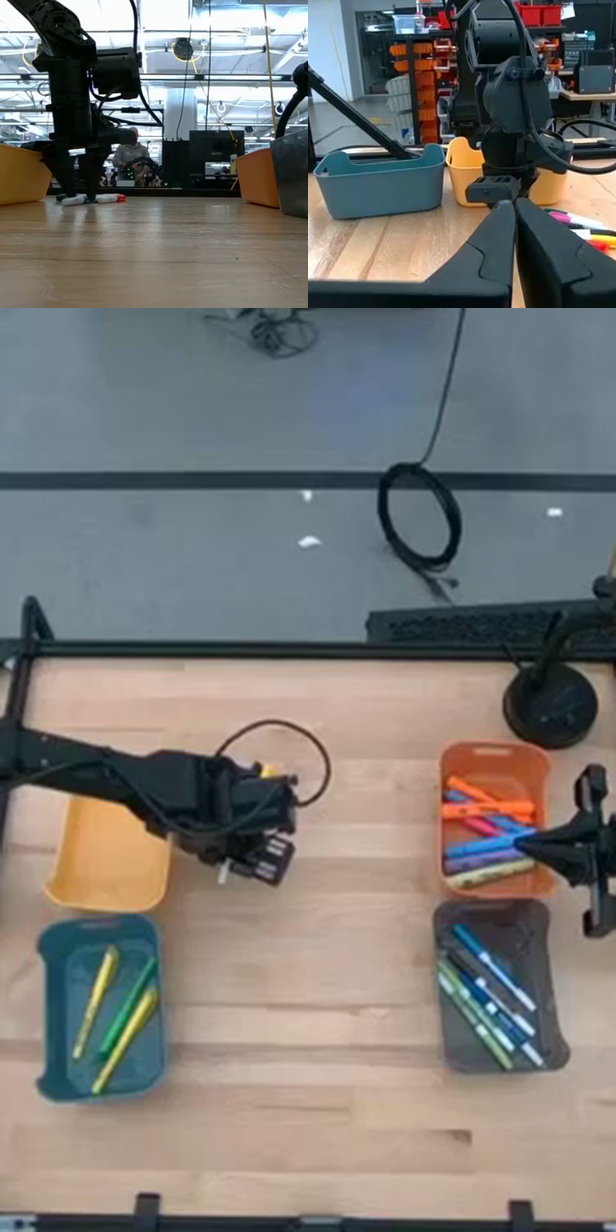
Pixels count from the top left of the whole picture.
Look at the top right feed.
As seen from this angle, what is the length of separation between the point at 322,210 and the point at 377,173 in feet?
0.488

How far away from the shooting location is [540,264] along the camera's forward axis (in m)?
0.074

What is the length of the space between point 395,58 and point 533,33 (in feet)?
3.944

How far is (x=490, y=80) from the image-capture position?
37.5 cm

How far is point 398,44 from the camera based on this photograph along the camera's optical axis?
9.088 feet

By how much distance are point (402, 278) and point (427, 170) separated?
0.177 metres

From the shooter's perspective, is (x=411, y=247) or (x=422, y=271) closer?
(x=422, y=271)

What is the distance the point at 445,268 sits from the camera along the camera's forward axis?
0.063m

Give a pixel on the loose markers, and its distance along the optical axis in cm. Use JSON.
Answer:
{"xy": [586, 229], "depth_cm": 45.9}

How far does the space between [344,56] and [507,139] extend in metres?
5.242

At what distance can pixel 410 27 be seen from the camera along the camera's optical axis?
2.789 metres

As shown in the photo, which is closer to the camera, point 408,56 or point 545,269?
point 545,269

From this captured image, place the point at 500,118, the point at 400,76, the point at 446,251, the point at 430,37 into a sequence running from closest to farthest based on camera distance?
1. the point at 500,118
2. the point at 446,251
3. the point at 430,37
4. the point at 400,76

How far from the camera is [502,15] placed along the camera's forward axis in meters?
0.427

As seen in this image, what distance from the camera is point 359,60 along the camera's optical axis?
17.062ft

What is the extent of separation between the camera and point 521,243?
0.288 feet

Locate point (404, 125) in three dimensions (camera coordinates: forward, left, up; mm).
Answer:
(3027, 504, 250)

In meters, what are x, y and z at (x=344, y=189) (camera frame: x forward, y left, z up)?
(0.521, 0.177, -0.054)
